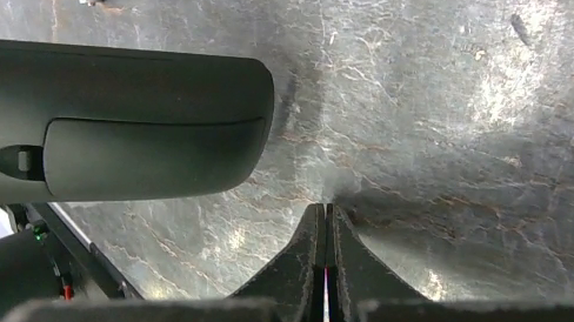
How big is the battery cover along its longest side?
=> around 0.06 metres
